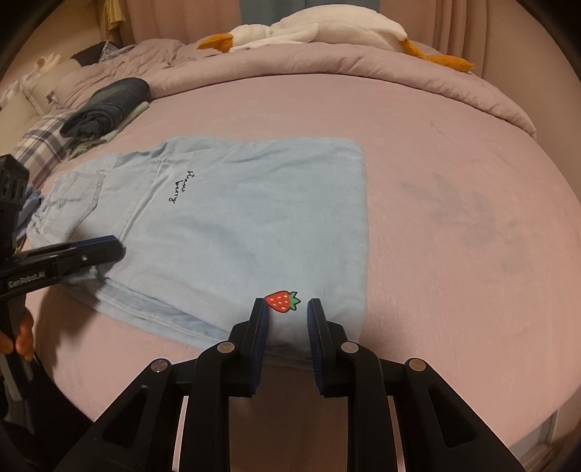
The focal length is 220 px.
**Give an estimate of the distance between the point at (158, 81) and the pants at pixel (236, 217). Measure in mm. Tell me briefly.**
Approximately 604mm.

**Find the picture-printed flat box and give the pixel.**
This photo doesn't show any picture-printed flat box.

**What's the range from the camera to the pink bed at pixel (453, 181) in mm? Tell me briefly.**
Roughly 178mm.

